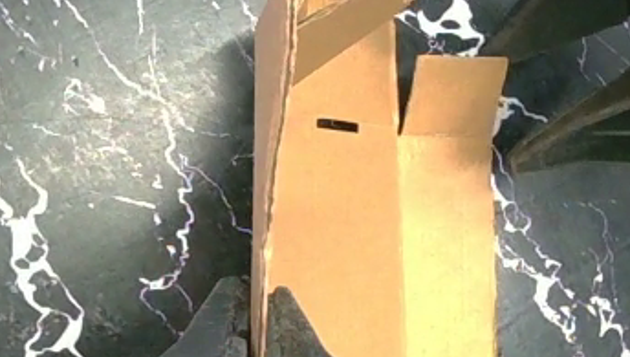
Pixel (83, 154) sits 13.1 inches from the camera.
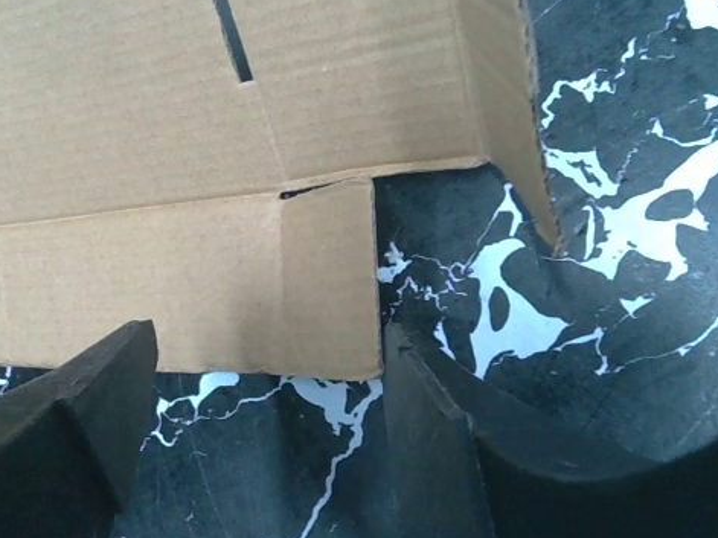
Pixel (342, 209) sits 6.7 inches from the camera.
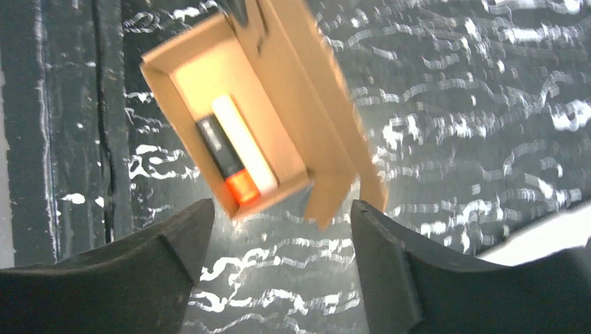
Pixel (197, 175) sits 14.3 inches from the camera.
